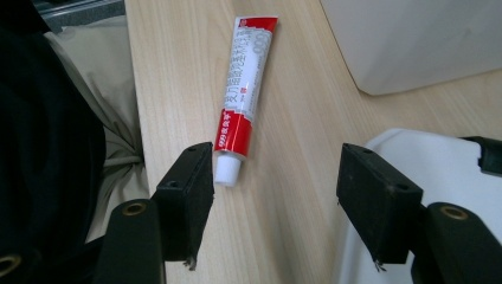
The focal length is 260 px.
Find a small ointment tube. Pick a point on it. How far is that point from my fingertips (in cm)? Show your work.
Where the fingertips would meet: pixel (271, 156), depth ~ 11.2 cm
Small ointment tube: pixel (253, 27), depth ~ 19.5 cm
Ahead = object depth - fingertip depth = 19.5 - 11.2 = 8.3 cm
Right of the fingertips ~ -0.6 cm
Down from the fingertips ~ -9.3 cm
Distance = sqrt(ahead**2 + right**2 + down**2) = sqrt(8.3**2 + (-0.6)**2 + (-9.3)**2) = 12.5 cm
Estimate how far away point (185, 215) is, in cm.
7.1
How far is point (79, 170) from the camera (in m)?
0.247
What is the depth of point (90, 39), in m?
0.298
